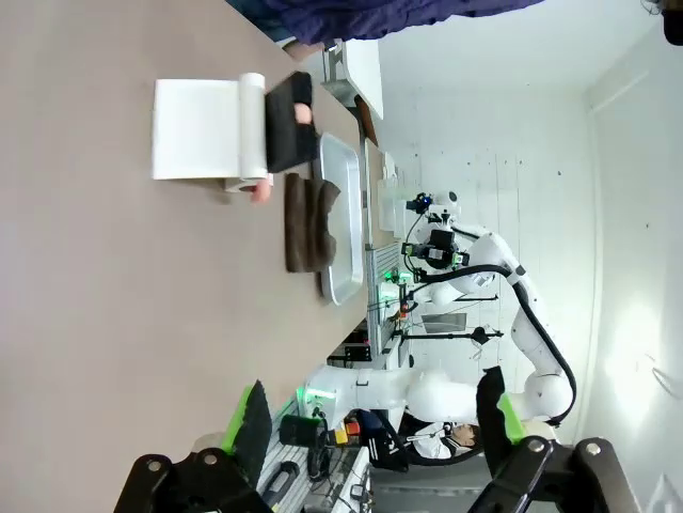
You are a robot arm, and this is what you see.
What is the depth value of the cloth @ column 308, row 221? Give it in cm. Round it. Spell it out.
sixty-eight centimetres
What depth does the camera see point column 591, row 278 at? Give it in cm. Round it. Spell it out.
three hundred thirty-seven centimetres
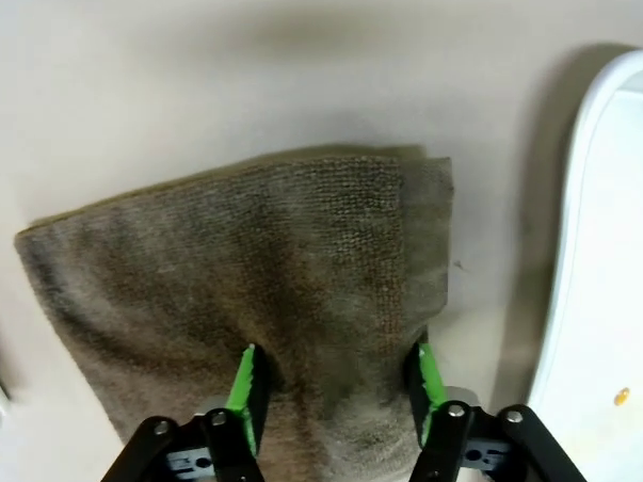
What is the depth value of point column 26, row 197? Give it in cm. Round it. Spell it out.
thirteen centimetres
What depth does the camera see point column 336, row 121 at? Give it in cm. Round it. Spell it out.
thirteen centimetres
